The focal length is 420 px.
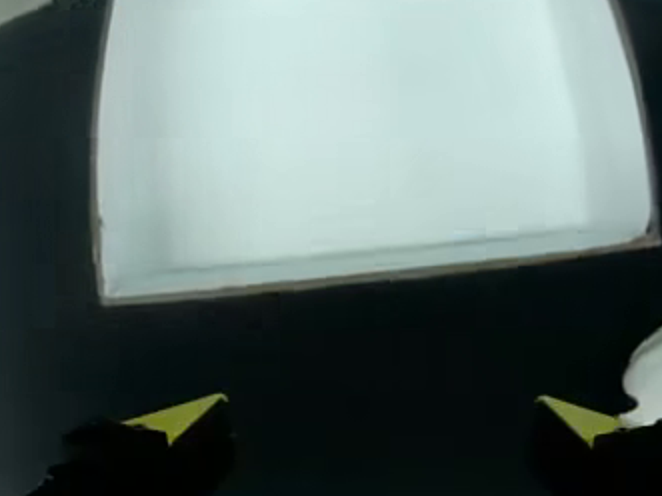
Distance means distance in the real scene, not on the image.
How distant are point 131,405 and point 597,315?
44.2cm

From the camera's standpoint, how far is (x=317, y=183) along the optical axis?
13.20 inches

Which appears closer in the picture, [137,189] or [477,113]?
[137,189]

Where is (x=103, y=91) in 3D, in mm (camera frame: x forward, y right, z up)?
(245, -159, 104)

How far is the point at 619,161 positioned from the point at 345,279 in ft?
0.741

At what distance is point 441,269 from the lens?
0.771 feet

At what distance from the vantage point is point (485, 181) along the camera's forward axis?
328mm

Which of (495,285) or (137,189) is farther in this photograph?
(495,285)

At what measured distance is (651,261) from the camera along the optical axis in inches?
12.68

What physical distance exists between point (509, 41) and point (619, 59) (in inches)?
4.42

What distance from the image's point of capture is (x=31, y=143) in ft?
1.148

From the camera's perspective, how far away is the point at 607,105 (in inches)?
10.52

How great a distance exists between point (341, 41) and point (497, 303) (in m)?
0.259

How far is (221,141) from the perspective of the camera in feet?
1.109

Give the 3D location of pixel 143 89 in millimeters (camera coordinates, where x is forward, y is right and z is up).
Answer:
(307, -158, 128)

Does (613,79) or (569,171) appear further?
(569,171)

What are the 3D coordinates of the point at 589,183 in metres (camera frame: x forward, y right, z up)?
(0.317, 0.224, 0.058)

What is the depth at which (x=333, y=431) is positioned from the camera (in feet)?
1.119

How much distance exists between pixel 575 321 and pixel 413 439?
7.06 inches

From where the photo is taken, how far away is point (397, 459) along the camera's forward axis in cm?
34.0

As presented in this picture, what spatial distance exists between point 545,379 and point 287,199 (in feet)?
0.900
